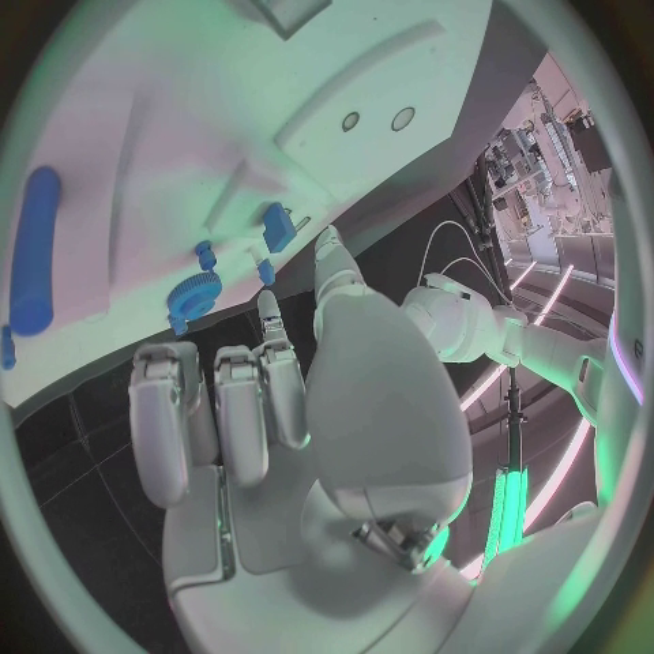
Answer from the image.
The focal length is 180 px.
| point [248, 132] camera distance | 69 mm |
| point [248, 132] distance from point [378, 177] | 160 mm |
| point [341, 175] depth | 139 mm |
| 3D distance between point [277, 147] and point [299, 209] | 66 mm |
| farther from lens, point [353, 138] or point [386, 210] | Point [386, 210] |
